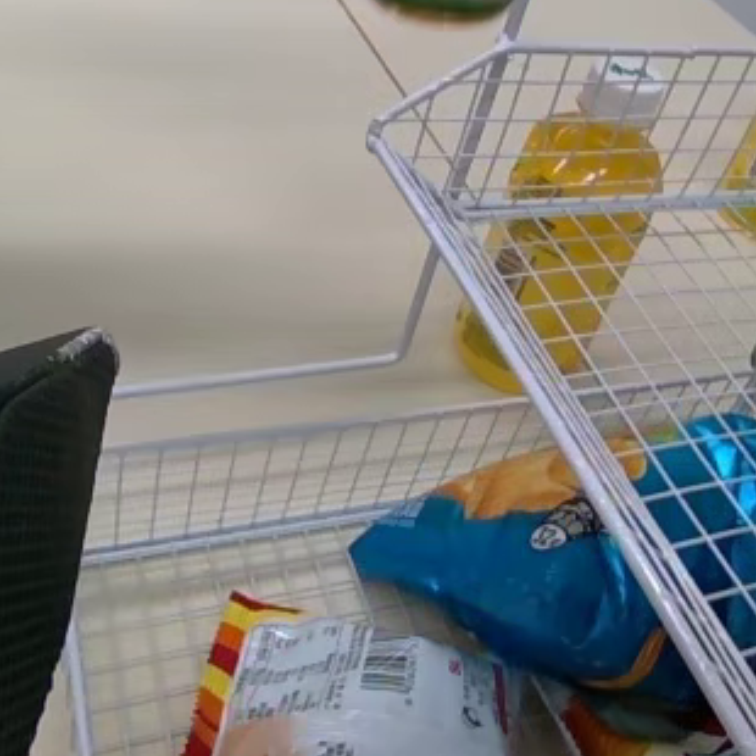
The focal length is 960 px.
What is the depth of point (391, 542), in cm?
31.5
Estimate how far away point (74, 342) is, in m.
0.093
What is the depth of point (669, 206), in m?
0.300
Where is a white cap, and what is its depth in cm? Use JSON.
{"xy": [623, 93], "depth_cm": 34.9}
